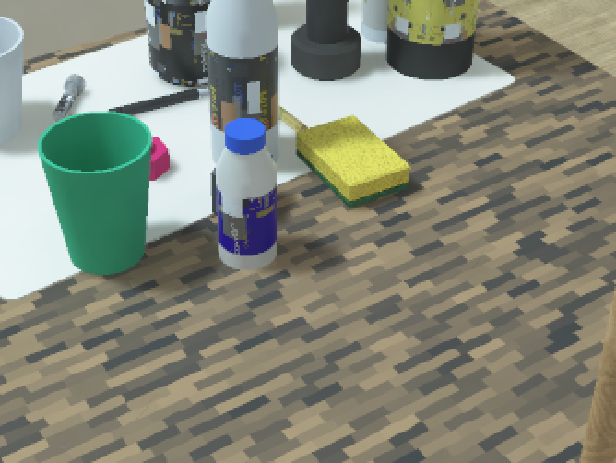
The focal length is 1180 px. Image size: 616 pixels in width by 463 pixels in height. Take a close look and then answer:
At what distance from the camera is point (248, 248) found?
915 mm

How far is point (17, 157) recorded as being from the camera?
1044 mm

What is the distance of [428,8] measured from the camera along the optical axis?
110.8 cm

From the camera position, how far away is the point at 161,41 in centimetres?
111.4

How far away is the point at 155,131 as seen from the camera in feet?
3.540

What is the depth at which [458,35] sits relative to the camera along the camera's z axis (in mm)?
1132

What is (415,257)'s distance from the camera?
0.943m

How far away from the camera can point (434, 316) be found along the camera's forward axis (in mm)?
888

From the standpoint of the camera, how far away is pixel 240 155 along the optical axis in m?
0.873
